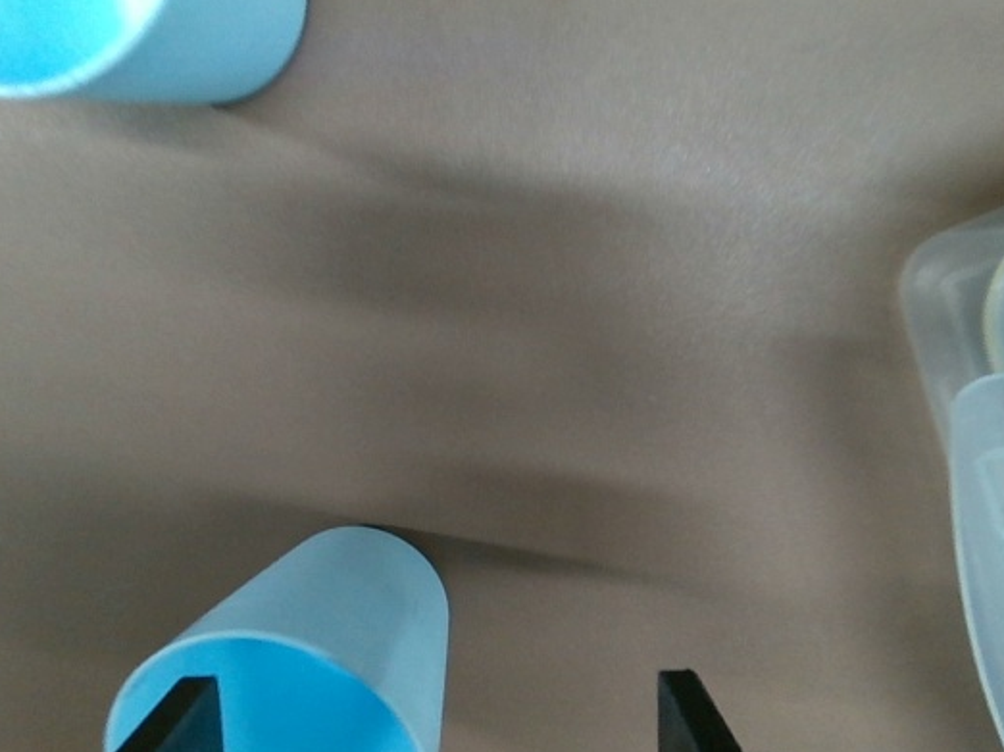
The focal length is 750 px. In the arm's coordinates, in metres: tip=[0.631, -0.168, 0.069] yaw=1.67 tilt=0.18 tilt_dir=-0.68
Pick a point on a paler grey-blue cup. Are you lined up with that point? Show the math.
Paler grey-blue cup: at (147, 24)
Where the gripper would land: (485, 541)
Error right in the picture ≈ -0.052 m
Error up in the picture ≈ 0.134 m
Picture right, in the arm's axes = (cos(yaw), sin(yaw)) = (cos(1.67), sin(1.67)) = (-0.099, 0.995)
Picture up, in the arm's axes = (-sin(yaw), cos(yaw)) = (-0.995, -0.099)
Move = error right × picture right + error up × picture up = -0.052 × (-0.099, 0.995) + 0.134 × (-0.995, -0.099) = (-0.128, -0.065) m
Target = tip + move = (0.631, -0.168) + (-0.128, -0.065) = (0.503, -0.233) m
Length of the move = √((-0.128)² + (-0.065)²) = 0.144 m
Lined up (within 0.02 m)? 0.144 ≥ 0.02, so no
